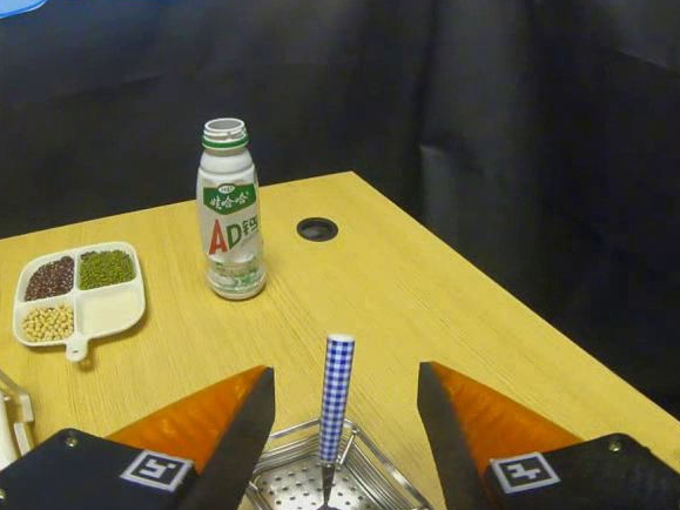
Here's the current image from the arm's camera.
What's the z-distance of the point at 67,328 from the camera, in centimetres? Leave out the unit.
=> 30
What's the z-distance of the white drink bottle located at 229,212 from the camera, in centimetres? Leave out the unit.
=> 31
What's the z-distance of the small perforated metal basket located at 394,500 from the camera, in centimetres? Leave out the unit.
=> 20
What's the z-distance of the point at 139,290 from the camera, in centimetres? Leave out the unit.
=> 36
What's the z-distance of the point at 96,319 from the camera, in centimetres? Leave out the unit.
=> 32
